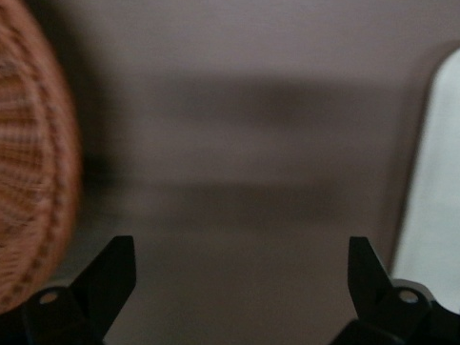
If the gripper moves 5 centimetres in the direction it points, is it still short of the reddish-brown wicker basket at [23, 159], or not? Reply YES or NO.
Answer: YES
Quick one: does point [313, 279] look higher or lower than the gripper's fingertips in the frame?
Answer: Lower
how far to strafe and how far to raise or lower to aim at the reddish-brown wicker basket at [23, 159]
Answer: Left by 15.9 centimetres; up by 1.3 centimetres
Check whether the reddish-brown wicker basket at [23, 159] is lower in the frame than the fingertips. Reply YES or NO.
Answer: NO
